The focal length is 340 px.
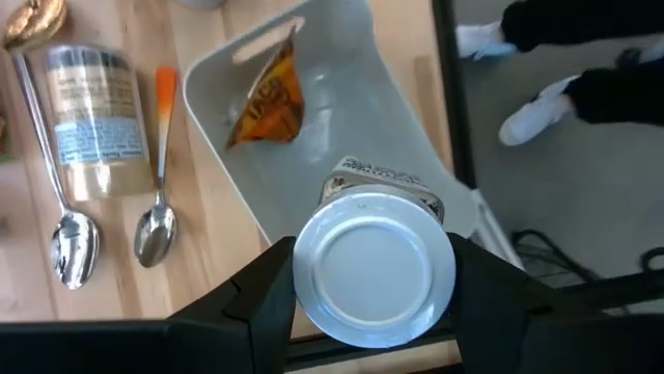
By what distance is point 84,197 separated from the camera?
0.803 feet

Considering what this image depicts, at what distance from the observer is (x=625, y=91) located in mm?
903

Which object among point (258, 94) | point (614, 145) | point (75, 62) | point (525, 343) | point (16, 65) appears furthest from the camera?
point (614, 145)

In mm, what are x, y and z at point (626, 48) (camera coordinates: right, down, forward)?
(999, -486, 1141)

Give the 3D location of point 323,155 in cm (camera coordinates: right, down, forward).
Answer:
(-1.0, -3.1, 30.0)

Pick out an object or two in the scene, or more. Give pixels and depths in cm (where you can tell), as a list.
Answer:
- round wall (441, 209)
- glass jar (88, 119)
- silver lid (374, 272): 8.9 cm
- orange-brown packet (271, 99): 21.5 cm
- grey bin (342, 125): 29.9 cm

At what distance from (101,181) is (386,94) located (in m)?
0.225

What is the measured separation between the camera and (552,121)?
1.077 m

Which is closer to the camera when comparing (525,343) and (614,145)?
(525,343)

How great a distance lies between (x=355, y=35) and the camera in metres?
0.252

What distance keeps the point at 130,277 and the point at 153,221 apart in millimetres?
62

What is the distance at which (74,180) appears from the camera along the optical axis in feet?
0.794

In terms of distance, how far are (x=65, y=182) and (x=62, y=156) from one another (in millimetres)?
64

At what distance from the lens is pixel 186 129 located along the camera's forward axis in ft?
0.962

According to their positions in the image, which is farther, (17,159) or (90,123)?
(17,159)

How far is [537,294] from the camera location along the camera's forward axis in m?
0.066

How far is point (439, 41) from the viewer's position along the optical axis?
303mm

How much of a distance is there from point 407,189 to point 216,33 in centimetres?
25.8
